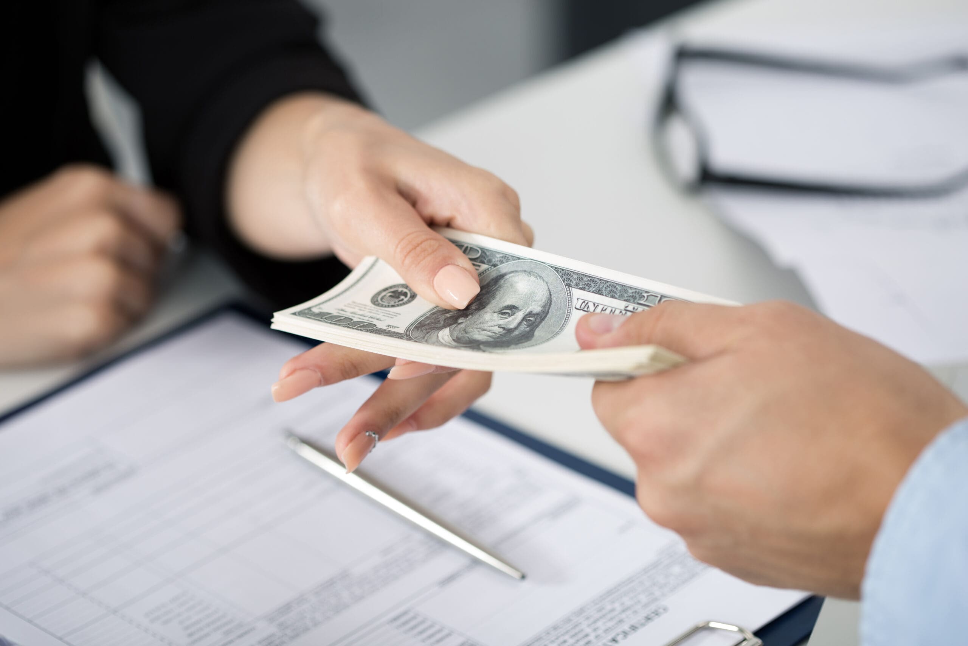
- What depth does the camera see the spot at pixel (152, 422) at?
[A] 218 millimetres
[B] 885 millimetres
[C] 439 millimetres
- [C]
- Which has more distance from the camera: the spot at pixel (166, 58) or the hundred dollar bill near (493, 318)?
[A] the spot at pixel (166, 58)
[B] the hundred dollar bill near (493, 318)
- [A]
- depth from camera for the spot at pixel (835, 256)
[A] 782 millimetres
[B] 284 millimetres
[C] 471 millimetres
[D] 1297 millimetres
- [C]
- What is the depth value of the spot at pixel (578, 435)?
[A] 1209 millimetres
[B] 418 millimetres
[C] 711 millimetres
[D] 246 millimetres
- [B]
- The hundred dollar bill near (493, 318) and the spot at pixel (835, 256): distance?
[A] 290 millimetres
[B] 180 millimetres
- [B]
